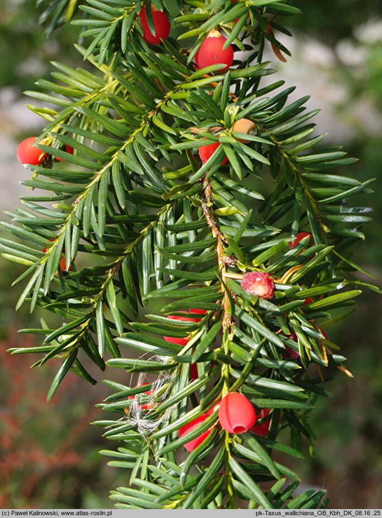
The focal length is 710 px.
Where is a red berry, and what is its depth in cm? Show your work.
Position in the image: (214, 52)
Edge pixels: (198, 67), (226, 40)
Span in pixels = sqrt((226 - 198)**2 + (67 - 40)**2) = 39 px
True span ~ 1.1 cm
Distance from the camera = focal length * true span / span in pixels = 710 * 1.1 / 39 = 20.0 cm
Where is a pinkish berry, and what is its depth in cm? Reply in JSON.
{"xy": [258, 284], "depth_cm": 18.3}
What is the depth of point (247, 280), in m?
0.184
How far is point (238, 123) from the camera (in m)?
0.189
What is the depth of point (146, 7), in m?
0.202
